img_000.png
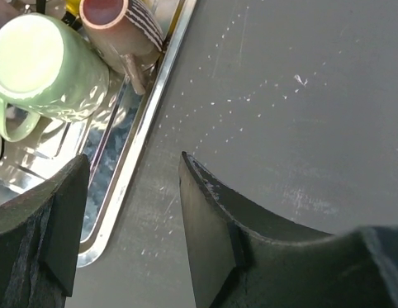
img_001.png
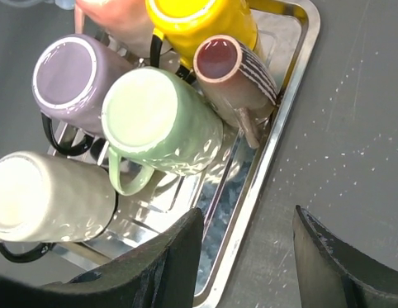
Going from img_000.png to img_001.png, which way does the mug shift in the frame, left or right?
right

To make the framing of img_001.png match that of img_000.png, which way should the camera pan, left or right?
right

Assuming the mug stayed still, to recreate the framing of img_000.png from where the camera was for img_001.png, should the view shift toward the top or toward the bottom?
toward the bottom

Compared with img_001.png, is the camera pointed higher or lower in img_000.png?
lower

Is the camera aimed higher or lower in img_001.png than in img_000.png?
higher

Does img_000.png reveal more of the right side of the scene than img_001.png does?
yes

